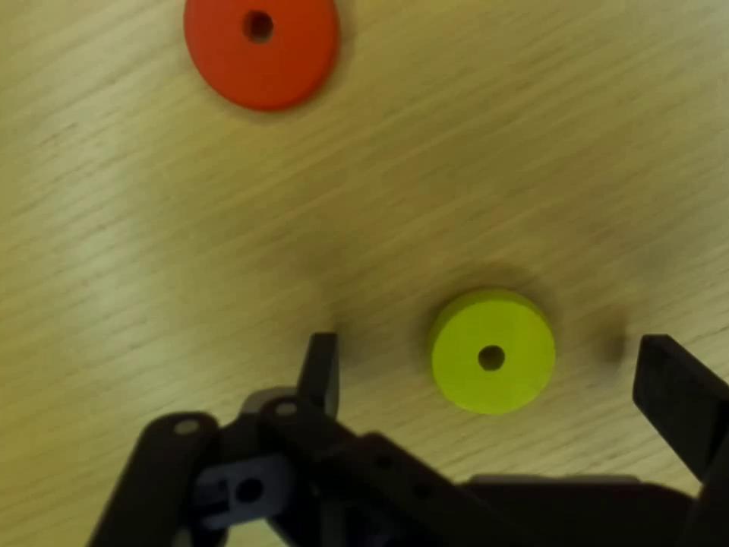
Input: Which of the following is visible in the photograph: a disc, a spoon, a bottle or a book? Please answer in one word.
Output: Disc
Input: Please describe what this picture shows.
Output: The picture shows a yellow round piece between the dark jaws of a gripper and a red round piece farther away, each with a central hole, on a light wood-grained surface.
Input: How far is the spot at (475, 297) from where the picture was taken?
Output: ~15.4 centimeters.
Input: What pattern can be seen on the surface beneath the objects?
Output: The surface has a streaked wood-grain pattern.
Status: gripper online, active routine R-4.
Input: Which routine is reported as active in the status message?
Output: The active routine is reported as R-4.
